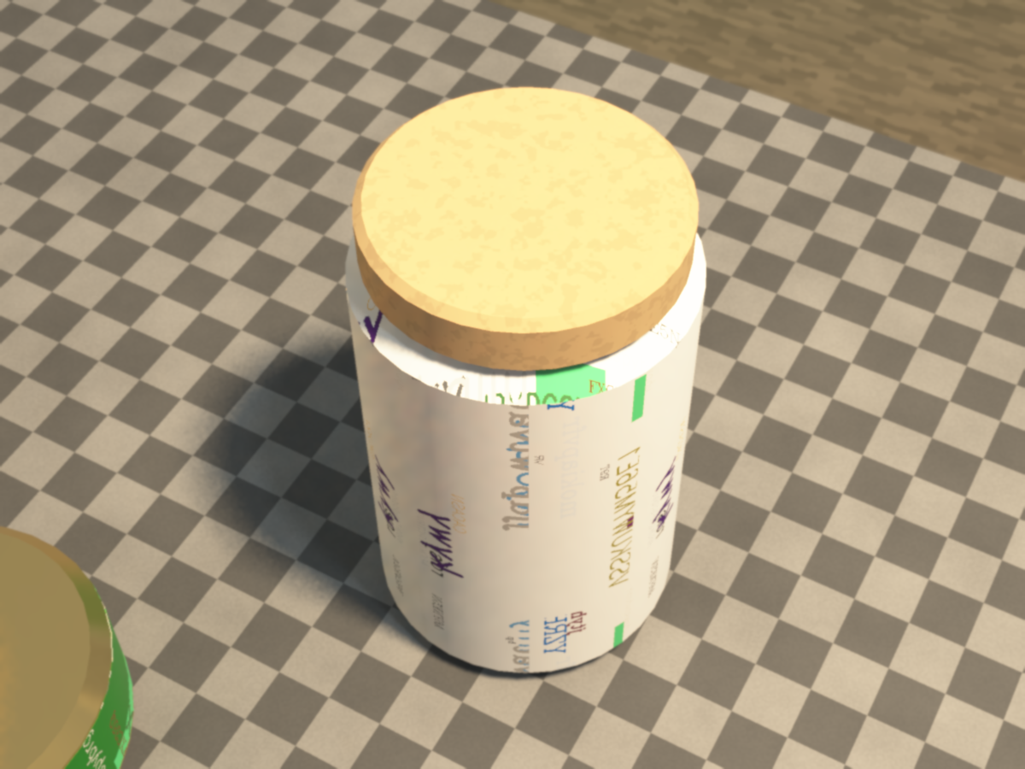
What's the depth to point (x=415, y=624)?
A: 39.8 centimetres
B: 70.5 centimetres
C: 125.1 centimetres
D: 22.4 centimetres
A
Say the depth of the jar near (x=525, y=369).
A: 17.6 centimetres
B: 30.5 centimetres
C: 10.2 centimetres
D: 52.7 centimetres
B
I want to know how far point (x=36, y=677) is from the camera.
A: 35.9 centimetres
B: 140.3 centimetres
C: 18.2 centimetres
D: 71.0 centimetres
A
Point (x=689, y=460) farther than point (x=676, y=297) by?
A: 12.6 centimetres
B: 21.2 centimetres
A
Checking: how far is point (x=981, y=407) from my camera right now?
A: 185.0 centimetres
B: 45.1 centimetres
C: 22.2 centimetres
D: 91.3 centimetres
B
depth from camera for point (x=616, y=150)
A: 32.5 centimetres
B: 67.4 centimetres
A
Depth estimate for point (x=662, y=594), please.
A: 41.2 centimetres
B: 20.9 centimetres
A
